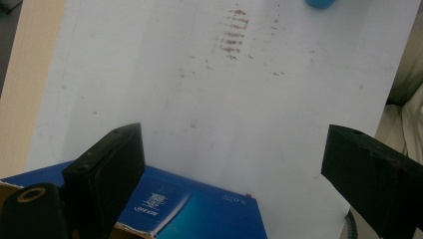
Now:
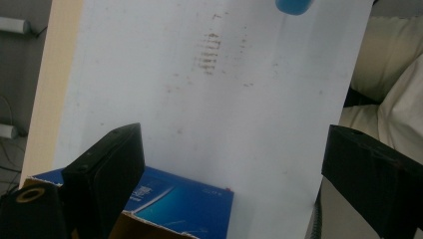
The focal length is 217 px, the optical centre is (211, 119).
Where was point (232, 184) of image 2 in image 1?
[254, 190]
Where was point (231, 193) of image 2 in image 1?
[254, 201]
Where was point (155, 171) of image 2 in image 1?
[162, 173]
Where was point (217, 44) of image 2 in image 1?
[245, 23]
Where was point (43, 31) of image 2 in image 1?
[17, 6]
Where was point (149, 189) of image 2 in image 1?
[162, 198]
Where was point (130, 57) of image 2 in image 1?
[134, 32]
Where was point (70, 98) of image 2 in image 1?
[54, 78]
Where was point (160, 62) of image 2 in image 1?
[172, 40]
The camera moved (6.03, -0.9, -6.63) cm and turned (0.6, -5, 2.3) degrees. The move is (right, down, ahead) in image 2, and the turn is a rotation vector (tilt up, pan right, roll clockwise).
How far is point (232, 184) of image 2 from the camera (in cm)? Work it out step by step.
Match in image 1: (254, 190)
Lens distortion: small
Corrected for the turn = (254, 190) rotated by (-0.6, 5, -2.3) degrees = (277, 192)
Shift in x = 277 − 232 = 45 px
Pixels from centre = 277 − 211 = 66 px
Depth = (focal length × move right − pixels from centre × move ahead) / shift = (217 × 6.03 − 66 × (-6.63)) / 45 = (1308.51 − (-437.58)) / 45 = 1746.09 / 45 = 38.8 cm
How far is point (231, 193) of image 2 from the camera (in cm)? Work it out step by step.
Match in image 1: (254, 201)
Lens distortion: small
Corrected for the turn = (254, 201) rotated by (-0.6, 5, -2.3) degrees = (278, 203)
Shift in x = 278 − 231 = 47 px
Pixels from centre = 278 − 211 = 67 px
Depth = (focal length × move right − pixels from centre × move ahead) / shift = (217 × 6.03 − 67 × (-6.63)) / 47 = (1308.51 − (-444.21)) / 47 = 1752.72 / 47 = 37.3 cm
